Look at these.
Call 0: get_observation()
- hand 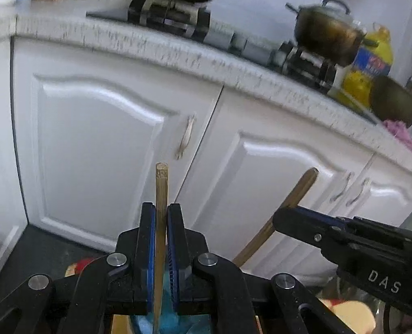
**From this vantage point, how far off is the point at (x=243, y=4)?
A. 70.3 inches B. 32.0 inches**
B

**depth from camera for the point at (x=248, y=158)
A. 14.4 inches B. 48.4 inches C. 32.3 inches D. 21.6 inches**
D

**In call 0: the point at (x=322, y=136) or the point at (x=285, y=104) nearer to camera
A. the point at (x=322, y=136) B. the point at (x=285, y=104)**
B

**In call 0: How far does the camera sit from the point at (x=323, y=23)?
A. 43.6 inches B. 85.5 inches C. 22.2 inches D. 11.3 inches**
C

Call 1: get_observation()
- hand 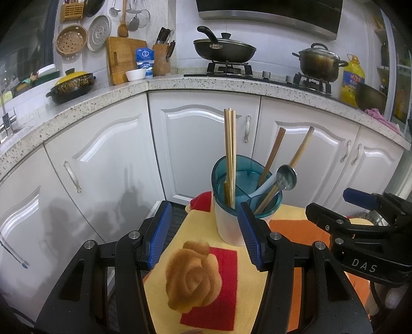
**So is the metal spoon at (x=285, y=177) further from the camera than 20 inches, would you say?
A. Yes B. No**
B

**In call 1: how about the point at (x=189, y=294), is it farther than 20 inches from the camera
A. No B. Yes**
A

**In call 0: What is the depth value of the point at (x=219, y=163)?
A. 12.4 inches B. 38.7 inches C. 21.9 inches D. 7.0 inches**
C

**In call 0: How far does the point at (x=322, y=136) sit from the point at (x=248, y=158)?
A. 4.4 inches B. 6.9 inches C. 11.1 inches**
B

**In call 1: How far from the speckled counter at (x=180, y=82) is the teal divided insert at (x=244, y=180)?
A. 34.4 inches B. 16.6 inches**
B

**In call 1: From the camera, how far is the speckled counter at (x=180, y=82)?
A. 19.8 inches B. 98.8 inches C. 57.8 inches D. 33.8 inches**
A

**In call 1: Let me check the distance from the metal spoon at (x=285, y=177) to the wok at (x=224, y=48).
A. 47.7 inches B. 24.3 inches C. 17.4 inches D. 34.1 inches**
B

